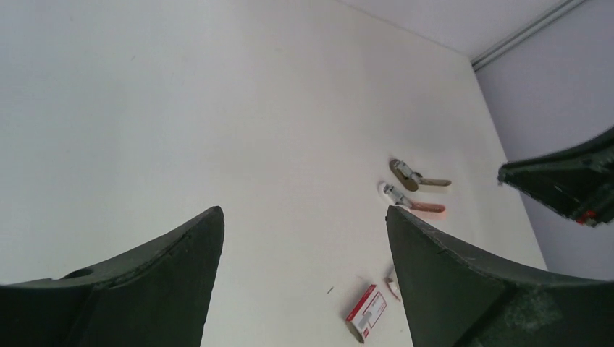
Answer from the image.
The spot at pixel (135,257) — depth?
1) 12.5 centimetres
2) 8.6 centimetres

2)

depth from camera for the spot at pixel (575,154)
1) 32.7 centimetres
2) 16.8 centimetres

1)

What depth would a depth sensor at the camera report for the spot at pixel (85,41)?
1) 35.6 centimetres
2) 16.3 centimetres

1)

